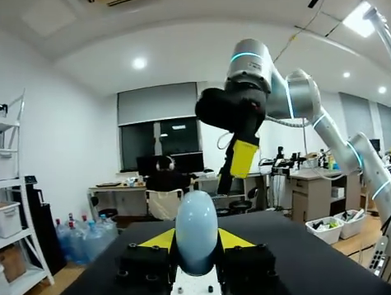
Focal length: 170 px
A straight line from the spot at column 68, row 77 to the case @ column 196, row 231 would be 2.95 m long.
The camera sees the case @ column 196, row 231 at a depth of 0.09 m.
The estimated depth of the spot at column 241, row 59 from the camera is 0.31 m.
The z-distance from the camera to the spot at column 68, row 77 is 1.98 m.
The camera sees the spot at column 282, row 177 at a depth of 2.20 m.
